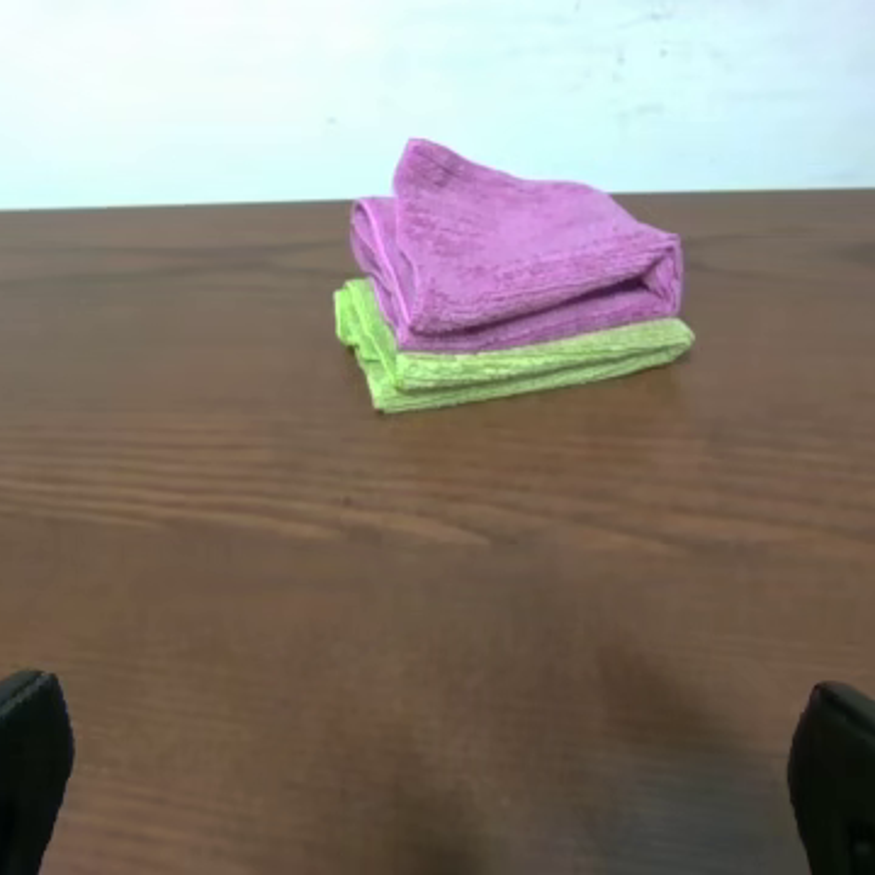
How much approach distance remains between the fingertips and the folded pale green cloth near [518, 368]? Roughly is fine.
28 cm
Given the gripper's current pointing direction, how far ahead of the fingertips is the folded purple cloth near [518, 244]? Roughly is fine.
31 cm
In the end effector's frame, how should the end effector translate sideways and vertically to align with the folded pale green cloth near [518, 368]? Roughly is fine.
5 cm to the right and 6 cm down
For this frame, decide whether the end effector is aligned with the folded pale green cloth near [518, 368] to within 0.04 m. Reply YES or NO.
NO
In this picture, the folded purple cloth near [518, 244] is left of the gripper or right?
Right
